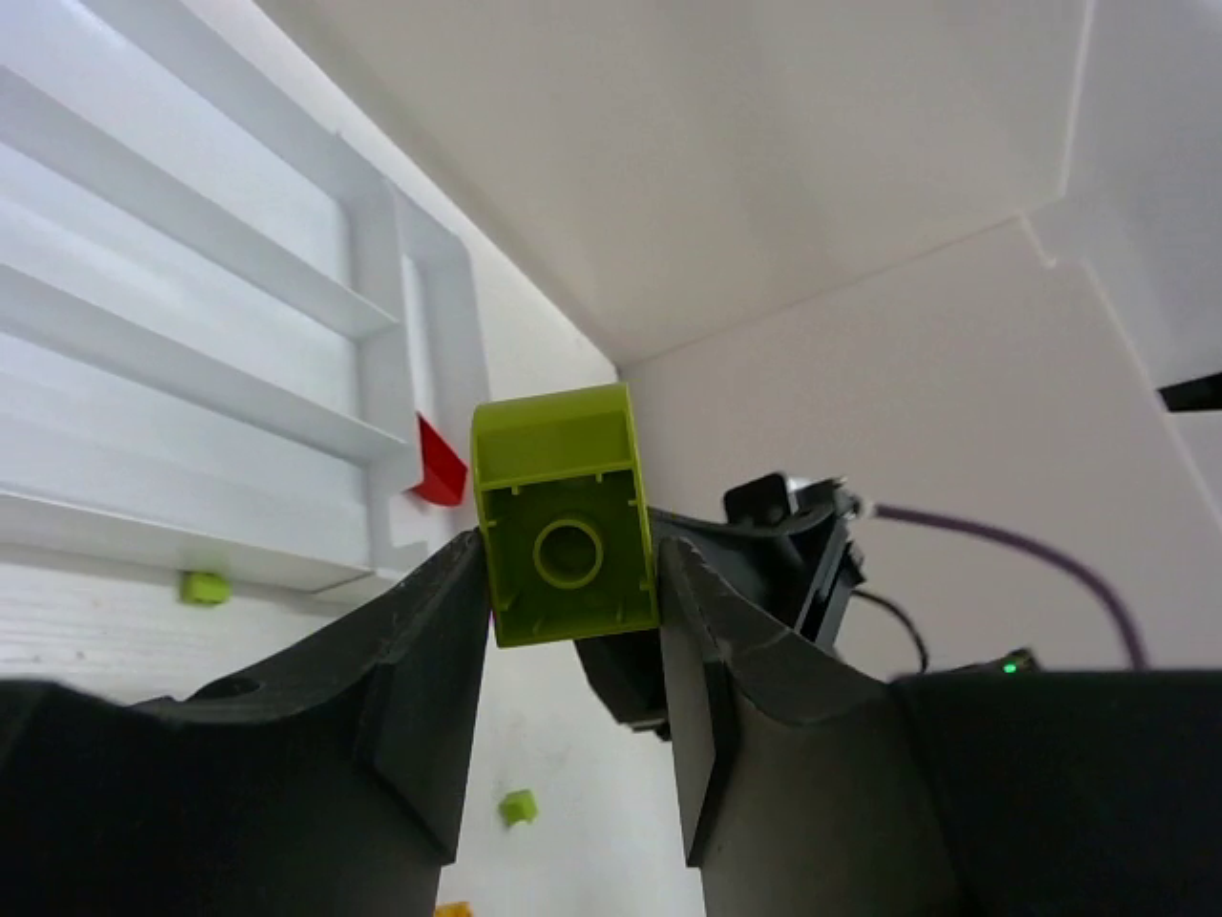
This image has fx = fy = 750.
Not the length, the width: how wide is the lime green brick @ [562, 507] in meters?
0.032

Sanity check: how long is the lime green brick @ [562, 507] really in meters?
0.047

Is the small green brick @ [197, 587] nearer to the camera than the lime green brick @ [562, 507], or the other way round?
lime green brick

